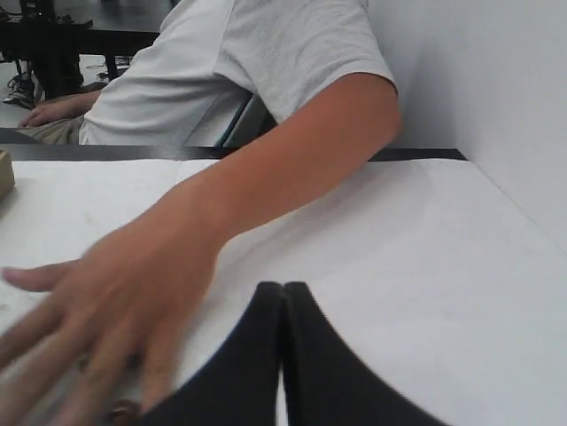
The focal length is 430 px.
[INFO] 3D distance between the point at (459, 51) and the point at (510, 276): 14.3 inches.
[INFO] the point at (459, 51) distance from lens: 24.4 inches.
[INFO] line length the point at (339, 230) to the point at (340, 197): 2.5 inches.
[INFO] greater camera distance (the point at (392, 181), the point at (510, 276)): The point at (392, 181).
